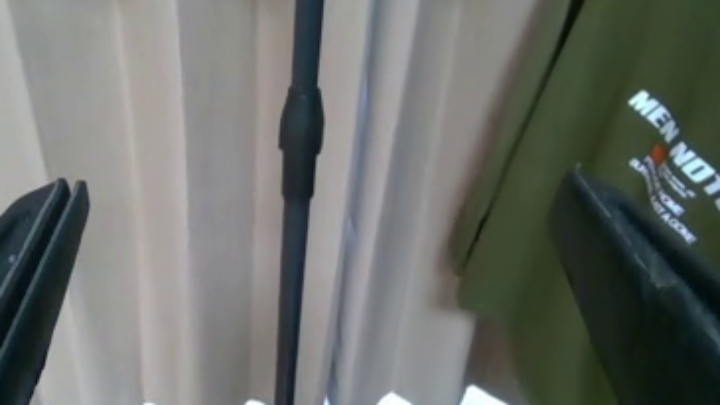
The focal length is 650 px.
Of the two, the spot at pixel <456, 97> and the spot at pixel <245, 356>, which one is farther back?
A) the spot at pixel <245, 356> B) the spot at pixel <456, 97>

A) the spot at pixel <245, 356>

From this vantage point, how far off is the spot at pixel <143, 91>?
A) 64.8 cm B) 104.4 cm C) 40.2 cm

A) 64.8 cm

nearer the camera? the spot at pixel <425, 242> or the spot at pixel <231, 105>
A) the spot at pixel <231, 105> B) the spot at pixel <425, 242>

A) the spot at pixel <231, 105>

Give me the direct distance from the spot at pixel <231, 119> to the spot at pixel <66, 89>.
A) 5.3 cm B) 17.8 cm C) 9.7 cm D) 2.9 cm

B) 17.8 cm

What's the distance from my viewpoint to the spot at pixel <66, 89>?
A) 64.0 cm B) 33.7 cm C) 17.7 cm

A) 64.0 cm

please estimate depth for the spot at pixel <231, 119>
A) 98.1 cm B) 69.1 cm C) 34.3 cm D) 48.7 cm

B) 69.1 cm

